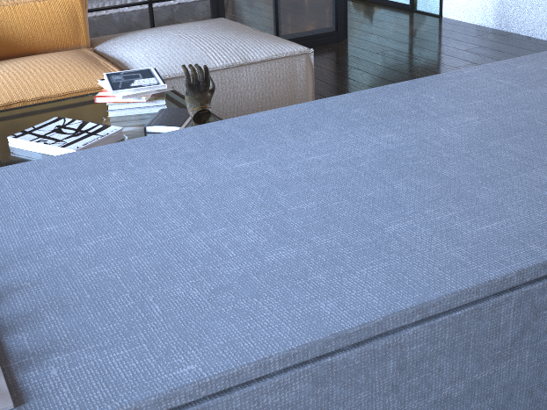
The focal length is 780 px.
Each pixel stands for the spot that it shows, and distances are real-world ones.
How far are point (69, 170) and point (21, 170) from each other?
7cm

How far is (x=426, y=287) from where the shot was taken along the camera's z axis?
0.75 meters

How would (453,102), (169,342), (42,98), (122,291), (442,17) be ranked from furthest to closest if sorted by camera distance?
(442,17)
(42,98)
(453,102)
(122,291)
(169,342)

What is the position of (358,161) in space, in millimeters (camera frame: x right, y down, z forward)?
(114, -58, 1055)

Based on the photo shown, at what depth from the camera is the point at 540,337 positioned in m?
0.83

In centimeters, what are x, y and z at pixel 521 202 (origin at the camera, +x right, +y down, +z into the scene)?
(29, 0, 92)

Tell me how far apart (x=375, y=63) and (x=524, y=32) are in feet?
3.79

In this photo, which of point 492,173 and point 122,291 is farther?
point 492,173

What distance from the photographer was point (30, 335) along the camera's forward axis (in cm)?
71

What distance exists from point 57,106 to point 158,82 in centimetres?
42

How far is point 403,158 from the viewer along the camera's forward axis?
106cm

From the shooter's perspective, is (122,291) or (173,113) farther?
(173,113)

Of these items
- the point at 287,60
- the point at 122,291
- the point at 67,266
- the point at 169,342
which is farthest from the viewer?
the point at 287,60

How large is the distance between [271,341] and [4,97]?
9.04ft

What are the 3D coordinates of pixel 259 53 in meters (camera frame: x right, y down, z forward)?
(-0.06, -0.71, 3.66)

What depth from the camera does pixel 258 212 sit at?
93 centimetres

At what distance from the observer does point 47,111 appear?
281 centimetres

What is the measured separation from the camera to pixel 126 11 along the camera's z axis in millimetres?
4568

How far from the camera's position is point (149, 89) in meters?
2.70

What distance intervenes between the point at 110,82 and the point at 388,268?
7.10 ft

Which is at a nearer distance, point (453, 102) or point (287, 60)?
point (453, 102)

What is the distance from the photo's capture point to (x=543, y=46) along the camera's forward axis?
490cm

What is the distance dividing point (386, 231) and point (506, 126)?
1.27 ft
